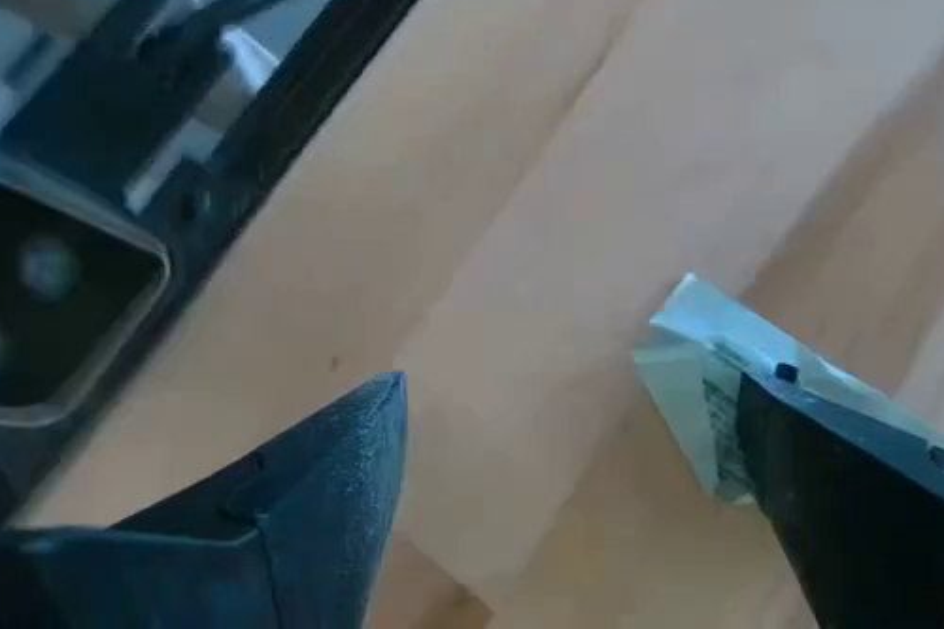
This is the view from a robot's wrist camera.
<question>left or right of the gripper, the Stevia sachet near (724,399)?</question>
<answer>Right, judging by the image.</answer>
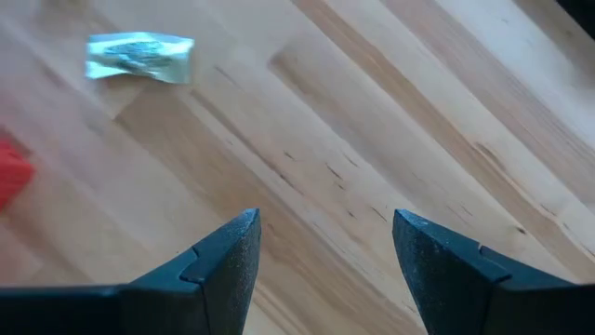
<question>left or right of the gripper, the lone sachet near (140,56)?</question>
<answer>Left, judging by the image.</answer>
